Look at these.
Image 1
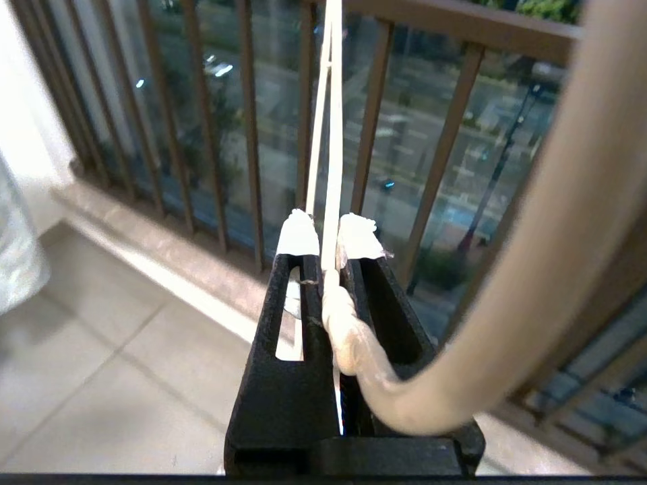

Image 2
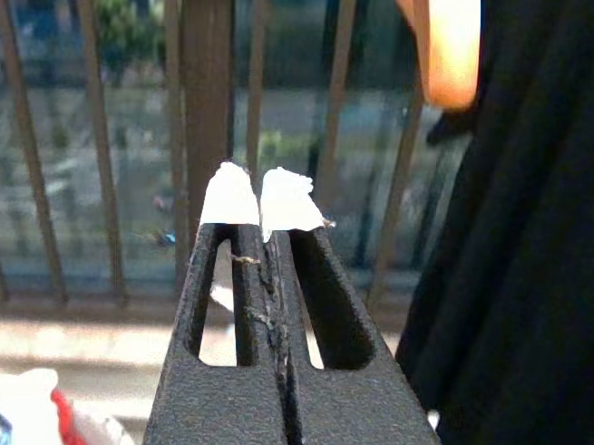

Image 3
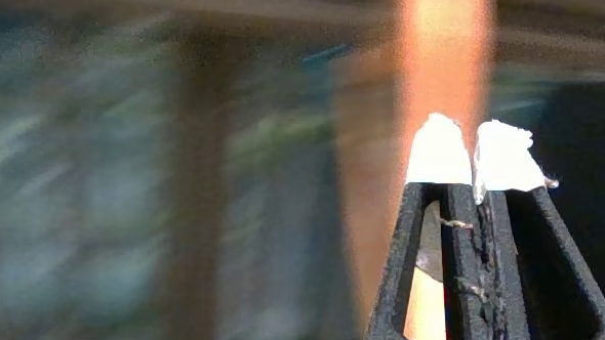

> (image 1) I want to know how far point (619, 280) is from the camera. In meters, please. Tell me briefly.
The range from the camera to point (619, 280) is 0.648 m.
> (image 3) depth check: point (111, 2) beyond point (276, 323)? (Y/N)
N
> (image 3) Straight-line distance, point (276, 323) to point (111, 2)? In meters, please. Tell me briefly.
The straight-line distance between point (276, 323) and point (111, 2) is 0.569 m.
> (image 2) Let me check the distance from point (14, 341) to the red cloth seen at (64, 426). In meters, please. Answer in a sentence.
Between point (14, 341) and the red cloth seen at (64, 426), the distance is 0.357 m.
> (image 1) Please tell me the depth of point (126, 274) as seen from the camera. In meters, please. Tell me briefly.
The depth at point (126, 274) is 1.472 m.
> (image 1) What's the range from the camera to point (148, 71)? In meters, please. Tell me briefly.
Point (148, 71) has a depth from the camera of 0.956 m.
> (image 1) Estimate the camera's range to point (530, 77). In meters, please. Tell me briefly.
The camera is separated from point (530, 77) by 0.554 m.
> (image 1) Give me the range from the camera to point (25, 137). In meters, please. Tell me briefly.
The distance between the lens and point (25, 137) is 1.299 m.
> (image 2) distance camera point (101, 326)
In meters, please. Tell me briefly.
The depth at point (101, 326) is 1.123 m.
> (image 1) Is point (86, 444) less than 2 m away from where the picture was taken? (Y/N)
Y
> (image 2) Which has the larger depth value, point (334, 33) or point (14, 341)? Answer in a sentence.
Ranking point (334, 33) and point (14, 341) by depth, the farther comes out as point (14, 341).
